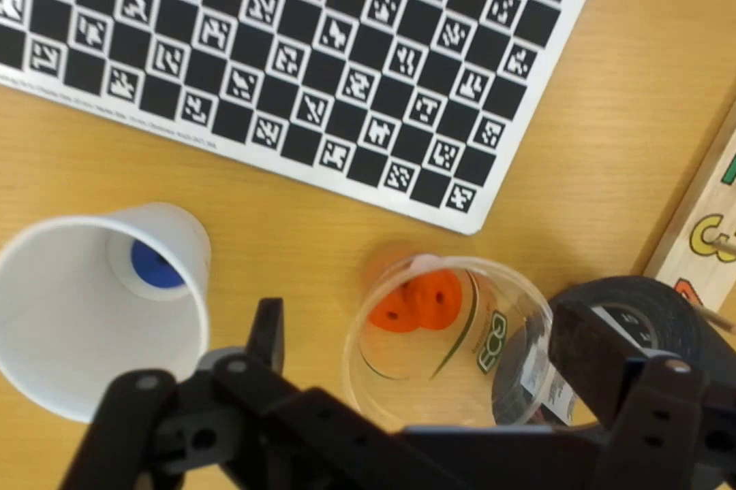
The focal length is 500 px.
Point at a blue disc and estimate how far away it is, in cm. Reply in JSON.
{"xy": [155, 271], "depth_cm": 29.0}
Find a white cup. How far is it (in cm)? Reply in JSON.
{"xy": [94, 312], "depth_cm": 26.4}
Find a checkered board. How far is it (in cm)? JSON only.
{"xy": [369, 96], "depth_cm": 27.6}
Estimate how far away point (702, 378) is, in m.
0.112
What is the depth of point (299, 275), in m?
0.314
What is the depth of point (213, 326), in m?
0.321
